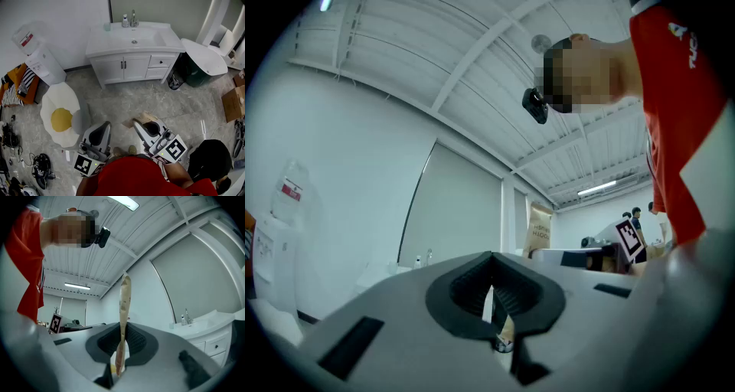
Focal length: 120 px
<question>Please report the distance between the lens and point [440, 118].</question>
<answer>about 1.40 metres</answer>
<question>Which one is closer up, the packet at [540, 228] or point [431, 192]?</question>
<answer>the packet at [540, 228]</answer>
<question>What's the distance from my viewpoint to point [514, 143]?</question>
<answer>about 2.08 metres</answer>
<question>What distance separates point [426, 176] from the packet at [540, 228]?</question>
<answer>about 1.54 metres</answer>
<question>How far is point [532, 119] away from point [497, 147]?</question>
<answer>about 0.84 metres</answer>
<question>Estimate the distance from the camera to point [425, 185].</question>
<answer>about 1.34 metres</answer>
<question>How much depth separates point [532, 119] from point [497, 147]?</question>
<answer>about 0.60 metres</answer>
